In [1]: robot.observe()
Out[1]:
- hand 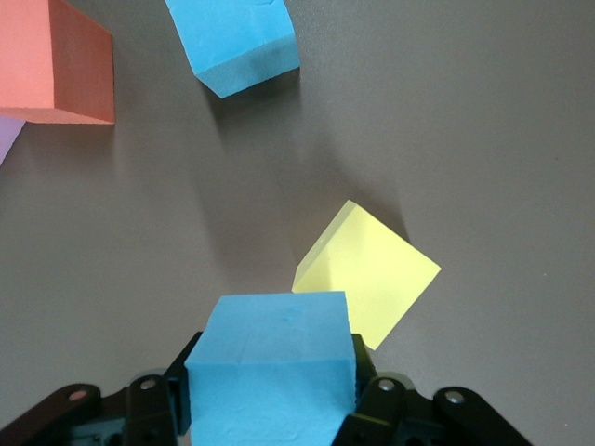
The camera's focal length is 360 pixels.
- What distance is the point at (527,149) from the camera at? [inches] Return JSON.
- {"value_in": 10}
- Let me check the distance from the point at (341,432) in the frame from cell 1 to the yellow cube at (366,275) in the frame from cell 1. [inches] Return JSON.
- {"value_in": 5}
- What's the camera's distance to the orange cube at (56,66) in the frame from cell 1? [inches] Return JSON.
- {"value_in": 8}
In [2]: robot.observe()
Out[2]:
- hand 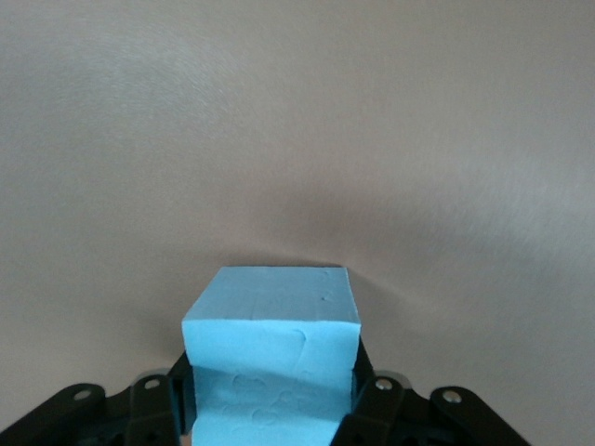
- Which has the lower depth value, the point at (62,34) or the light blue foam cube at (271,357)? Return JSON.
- {"value": "light blue foam cube at (271,357)"}
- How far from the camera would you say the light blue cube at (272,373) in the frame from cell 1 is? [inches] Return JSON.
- {"value_in": 5}
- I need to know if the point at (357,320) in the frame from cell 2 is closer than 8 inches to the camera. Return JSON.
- {"value": true}
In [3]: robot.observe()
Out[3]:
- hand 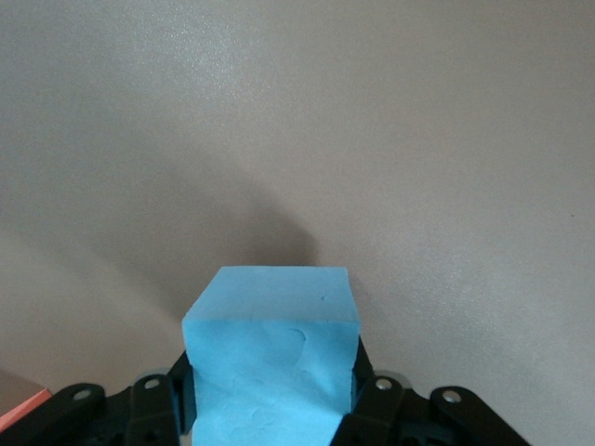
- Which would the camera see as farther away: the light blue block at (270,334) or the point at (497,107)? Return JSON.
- {"value": "point at (497,107)"}
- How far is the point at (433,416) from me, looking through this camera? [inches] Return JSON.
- {"value_in": 4}
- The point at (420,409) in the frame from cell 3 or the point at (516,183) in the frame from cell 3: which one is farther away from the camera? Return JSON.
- {"value": "point at (516,183) in the frame from cell 3"}
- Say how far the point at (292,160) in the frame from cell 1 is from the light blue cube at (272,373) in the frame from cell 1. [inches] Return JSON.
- {"value_in": 7}
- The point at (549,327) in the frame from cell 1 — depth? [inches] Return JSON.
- {"value_in": 10}
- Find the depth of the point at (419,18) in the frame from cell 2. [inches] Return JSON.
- {"value_in": 6}
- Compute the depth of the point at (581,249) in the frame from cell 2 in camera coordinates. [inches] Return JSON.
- {"value_in": 7}
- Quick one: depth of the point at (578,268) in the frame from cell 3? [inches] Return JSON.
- {"value_in": 8}
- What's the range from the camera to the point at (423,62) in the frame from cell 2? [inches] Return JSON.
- {"value_in": 6}
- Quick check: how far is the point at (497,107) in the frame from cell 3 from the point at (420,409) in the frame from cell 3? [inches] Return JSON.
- {"value_in": 6}
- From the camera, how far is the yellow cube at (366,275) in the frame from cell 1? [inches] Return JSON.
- {"value_in": 8}
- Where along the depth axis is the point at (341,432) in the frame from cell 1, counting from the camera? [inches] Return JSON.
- {"value_in": 3}
